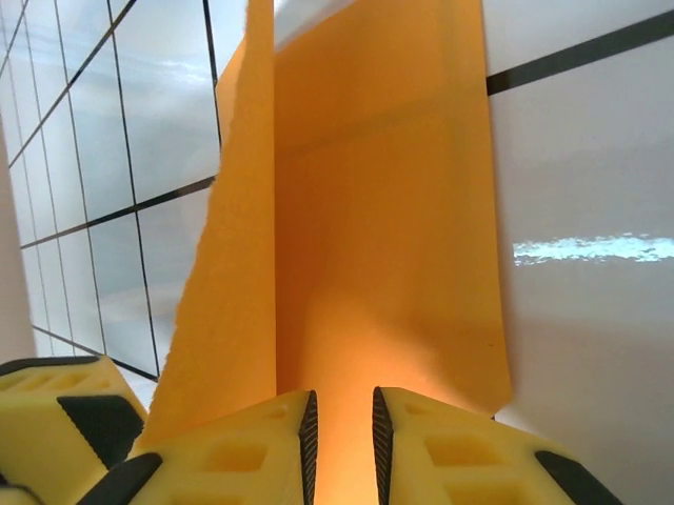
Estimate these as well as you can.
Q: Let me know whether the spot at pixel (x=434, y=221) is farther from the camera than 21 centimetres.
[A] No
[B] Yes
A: A
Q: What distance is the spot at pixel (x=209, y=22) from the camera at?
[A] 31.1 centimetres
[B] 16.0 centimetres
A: B
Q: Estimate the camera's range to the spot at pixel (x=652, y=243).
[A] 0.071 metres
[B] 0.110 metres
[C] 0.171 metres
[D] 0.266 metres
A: A
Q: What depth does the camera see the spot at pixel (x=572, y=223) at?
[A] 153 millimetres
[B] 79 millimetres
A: B
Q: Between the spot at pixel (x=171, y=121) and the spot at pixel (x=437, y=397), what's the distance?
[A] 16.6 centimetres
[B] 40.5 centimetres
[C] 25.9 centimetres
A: A
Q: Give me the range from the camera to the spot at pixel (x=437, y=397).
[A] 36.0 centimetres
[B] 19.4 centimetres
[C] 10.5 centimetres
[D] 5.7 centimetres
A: C
